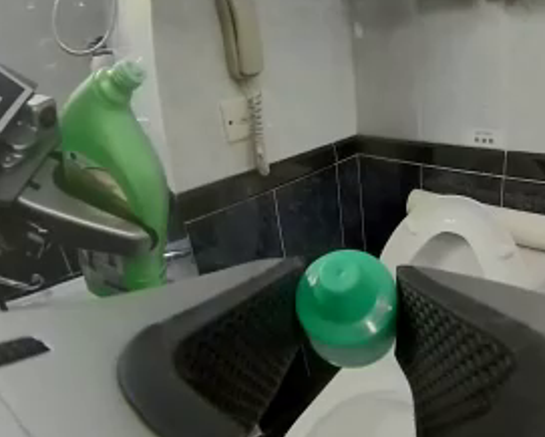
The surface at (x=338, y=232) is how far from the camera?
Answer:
97.6 centimetres
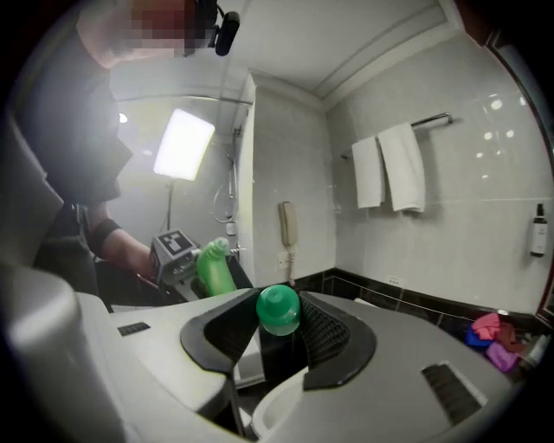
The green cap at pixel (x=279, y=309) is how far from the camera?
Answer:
8.5 centimetres
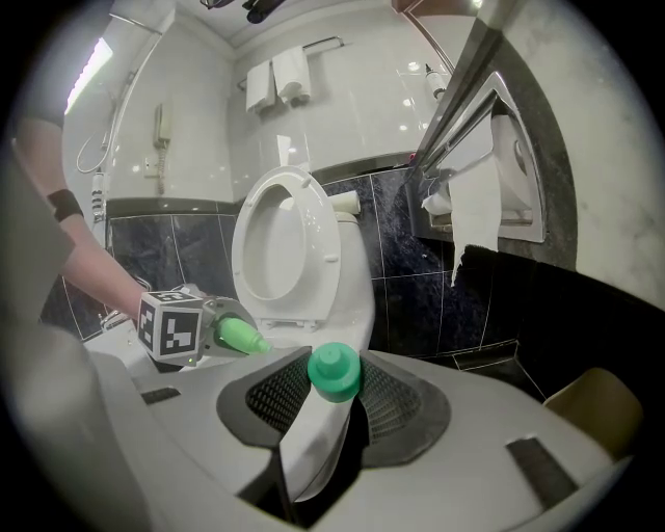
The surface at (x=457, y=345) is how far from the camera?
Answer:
56.8 centimetres
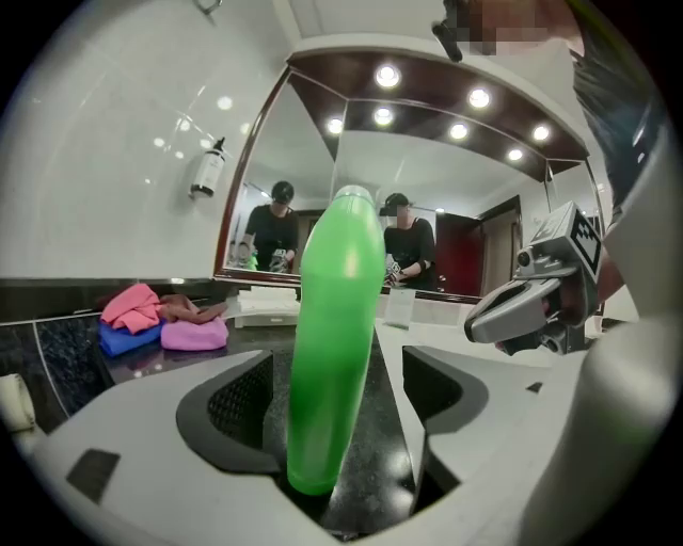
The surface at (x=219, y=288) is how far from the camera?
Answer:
43.8 centimetres
